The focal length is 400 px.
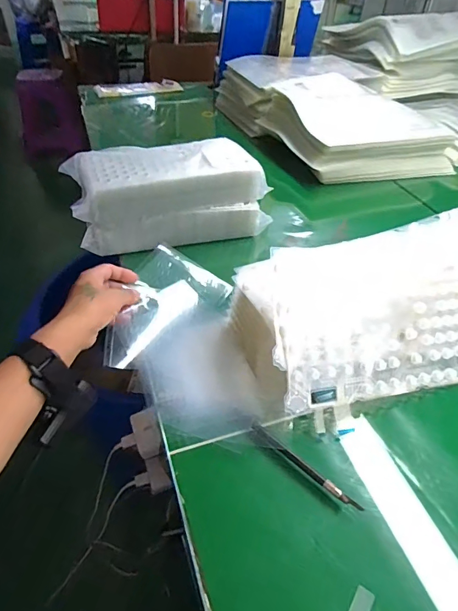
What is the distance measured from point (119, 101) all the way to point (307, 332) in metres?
1.115

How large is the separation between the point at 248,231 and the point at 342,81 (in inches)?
20.77

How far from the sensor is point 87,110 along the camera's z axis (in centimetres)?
116.9

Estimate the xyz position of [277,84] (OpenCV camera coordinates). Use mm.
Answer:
(109, -501, 916)

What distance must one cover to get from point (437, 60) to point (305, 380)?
1084 mm

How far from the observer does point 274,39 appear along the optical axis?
1.165m

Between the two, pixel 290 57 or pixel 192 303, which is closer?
pixel 192 303

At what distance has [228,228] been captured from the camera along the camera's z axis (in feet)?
2.139

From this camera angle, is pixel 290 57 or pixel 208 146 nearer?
pixel 208 146

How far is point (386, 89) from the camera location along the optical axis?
107.6 centimetres

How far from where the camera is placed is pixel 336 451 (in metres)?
0.410

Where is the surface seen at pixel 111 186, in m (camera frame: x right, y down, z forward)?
(-0.160, -0.162, 0.547)

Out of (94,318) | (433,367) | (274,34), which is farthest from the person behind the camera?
(274,34)

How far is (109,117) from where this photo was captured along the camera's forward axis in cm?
121.1

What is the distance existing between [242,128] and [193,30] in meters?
1.219

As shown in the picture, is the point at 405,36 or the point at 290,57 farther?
the point at 290,57

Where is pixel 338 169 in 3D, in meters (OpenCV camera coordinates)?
(0.220, -0.272, 0.812)

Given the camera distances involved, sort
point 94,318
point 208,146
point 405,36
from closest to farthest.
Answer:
point 94,318 < point 208,146 < point 405,36

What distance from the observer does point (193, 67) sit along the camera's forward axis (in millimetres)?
1976

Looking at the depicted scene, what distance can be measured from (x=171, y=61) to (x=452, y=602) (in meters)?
2.268

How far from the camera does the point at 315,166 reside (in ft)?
2.632

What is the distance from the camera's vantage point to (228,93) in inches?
42.26

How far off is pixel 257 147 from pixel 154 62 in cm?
130.6
